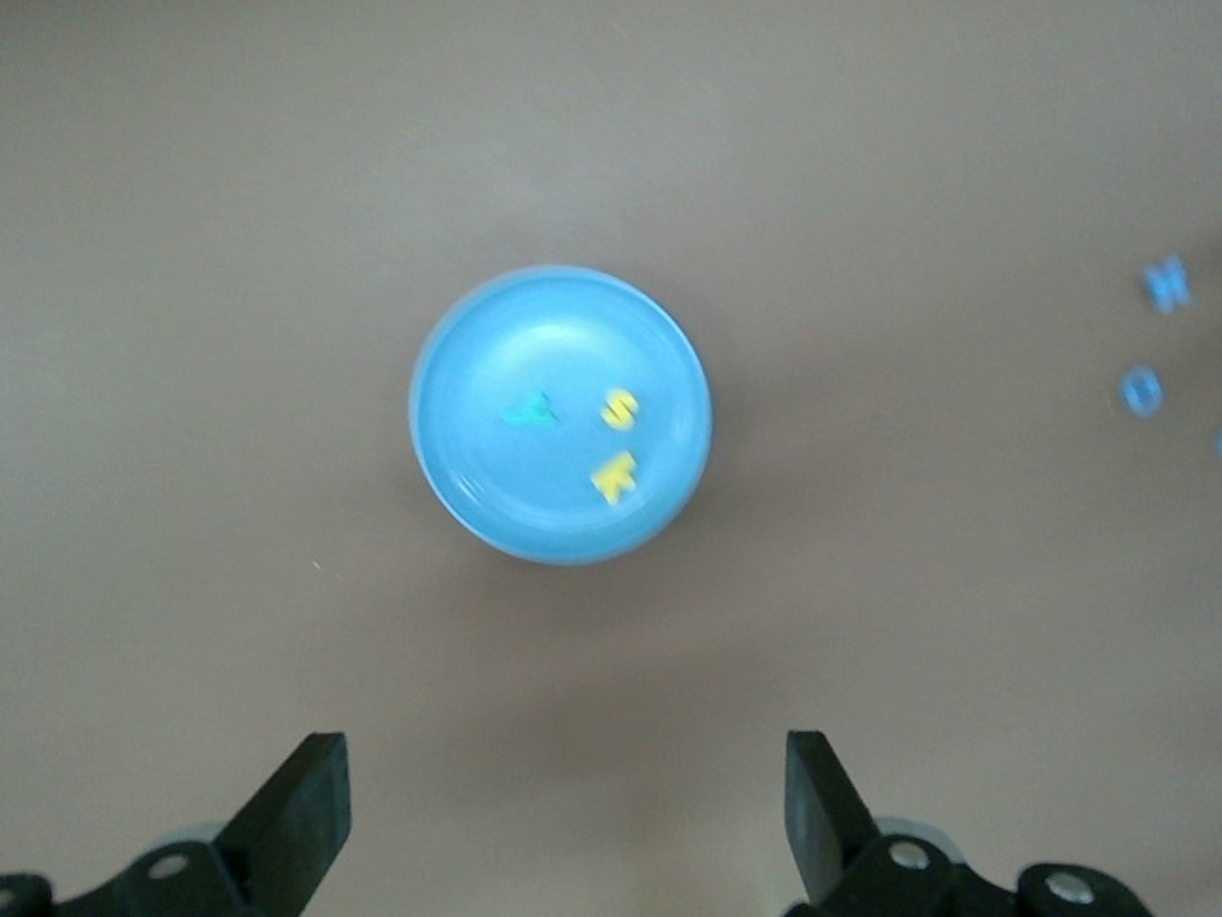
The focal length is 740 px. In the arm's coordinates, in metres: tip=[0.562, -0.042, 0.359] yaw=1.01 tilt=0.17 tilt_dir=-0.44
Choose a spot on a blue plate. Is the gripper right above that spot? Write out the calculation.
Blue plate: pixel (562, 409)
Spot straight below the gripper: (590, 422)
Gap right in the image ≈ -0.019 m
Gap up in the image ≈ 0.009 m
Image right, in the arm's axes = (cos(yaw), sin(yaw)) = (cos(1.01), sin(1.01)) = (0.532, 0.847)
Image up, in the arm's axes = (-sin(yaw), cos(yaw)) = (-0.847, 0.532)
Move = gap right × image right + gap up × image up = -0.019 × (0.532, 0.847) + 0.009 × (-0.847, 0.532) = (-0.018, -0.011) m
Goal = tip + move = (0.562, -0.042) + (-0.018, -0.011) = (0.544, -0.053) m
Length of the move = √((-0.018)² + (-0.011)²) = 0.021 m
Lined up (within 0.02 m)? 0.021 ≥ 0.02, so no
